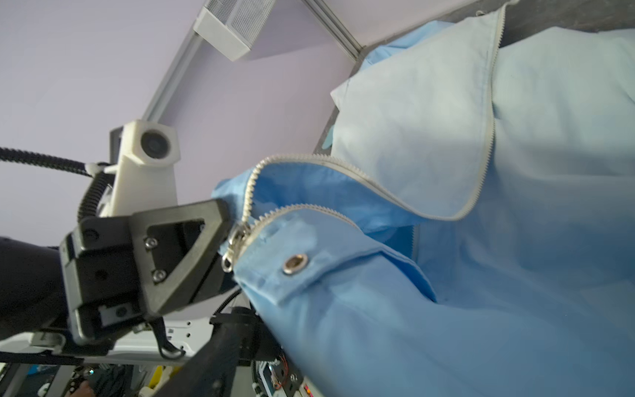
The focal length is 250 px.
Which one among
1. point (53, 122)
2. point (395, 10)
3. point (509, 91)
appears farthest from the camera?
point (395, 10)

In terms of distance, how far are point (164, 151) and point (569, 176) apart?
14.00 inches

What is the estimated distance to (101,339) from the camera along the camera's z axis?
159 mm

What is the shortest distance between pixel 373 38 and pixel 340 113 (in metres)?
0.479

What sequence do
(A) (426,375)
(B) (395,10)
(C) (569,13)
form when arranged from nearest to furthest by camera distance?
(A) (426,375) < (C) (569,13) < (B) (395,10)

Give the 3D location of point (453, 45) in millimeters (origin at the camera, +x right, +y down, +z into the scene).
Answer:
(198, -207, 346)

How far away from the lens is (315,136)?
82.9 cm

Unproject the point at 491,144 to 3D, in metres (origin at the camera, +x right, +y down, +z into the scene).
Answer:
(0.211, -0.061, 0.286)

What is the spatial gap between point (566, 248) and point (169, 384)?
0.952 feet

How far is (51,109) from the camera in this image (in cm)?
53.7

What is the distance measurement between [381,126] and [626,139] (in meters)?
0.253

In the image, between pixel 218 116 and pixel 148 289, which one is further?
pixel 218 116

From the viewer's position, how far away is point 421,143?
34.3 cm

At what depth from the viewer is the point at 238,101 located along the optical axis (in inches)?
27.39

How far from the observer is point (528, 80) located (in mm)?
262

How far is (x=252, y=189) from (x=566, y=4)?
1.653ft

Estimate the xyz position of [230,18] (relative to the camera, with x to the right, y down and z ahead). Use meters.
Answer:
(-0.171, -0.336, 0.512)

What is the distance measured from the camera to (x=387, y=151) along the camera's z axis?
36.8cm

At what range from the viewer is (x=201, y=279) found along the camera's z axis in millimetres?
167

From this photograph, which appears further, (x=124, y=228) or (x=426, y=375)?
(x=124, y=228)

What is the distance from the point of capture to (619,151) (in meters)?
0.178

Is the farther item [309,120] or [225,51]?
[309,120]

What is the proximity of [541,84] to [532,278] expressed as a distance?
0.617 ft
